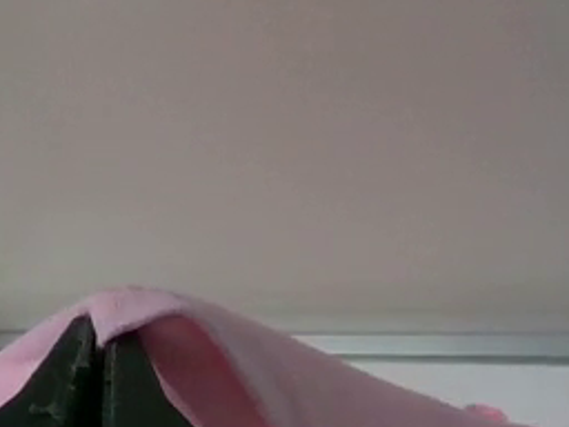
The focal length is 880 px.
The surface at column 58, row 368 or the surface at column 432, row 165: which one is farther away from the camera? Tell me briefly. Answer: Probably the surface at column 432, row 165.
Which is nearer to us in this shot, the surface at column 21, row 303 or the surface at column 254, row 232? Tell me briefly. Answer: It's the surface at column 254, row 232.
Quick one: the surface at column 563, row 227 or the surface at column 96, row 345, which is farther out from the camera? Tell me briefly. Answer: The surface at column 563, row 227 is the more distant one.
